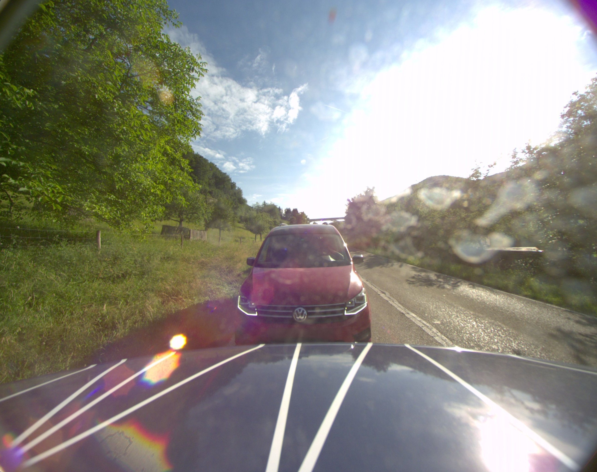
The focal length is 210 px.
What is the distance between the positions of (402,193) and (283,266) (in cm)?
2227

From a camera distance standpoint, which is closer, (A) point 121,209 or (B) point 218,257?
(A) point 121,209

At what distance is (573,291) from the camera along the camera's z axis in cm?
580

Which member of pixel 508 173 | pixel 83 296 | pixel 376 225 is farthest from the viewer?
pixel 376 225

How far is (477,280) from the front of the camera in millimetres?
6512

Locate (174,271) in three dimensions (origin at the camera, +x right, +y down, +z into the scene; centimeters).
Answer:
(-433, 116, 726)

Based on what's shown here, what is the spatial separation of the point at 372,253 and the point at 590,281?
11.8 m

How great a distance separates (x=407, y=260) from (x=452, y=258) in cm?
241

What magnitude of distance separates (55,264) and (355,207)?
99.1 ft

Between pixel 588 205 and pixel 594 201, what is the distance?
0.22 m

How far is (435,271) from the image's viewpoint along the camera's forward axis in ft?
27.6

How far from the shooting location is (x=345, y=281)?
289 cm

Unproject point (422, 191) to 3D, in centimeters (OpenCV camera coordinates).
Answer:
(1266, -482, 2166)

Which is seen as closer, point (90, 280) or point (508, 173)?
point (90, 280)

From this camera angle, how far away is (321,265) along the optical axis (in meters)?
3.61

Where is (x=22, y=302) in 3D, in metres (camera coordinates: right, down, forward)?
(-4.53, 1.05, 3.43)

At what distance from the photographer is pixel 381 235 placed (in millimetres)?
25337

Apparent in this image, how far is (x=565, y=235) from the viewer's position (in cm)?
527

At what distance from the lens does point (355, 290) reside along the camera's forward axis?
2.71 m

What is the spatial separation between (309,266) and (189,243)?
10.7 metres

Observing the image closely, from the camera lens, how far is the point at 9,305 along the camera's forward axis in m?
3.15

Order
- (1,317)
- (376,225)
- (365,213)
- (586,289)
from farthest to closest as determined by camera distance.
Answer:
(365,213) > (376,225) > (586,289) > (1,317)
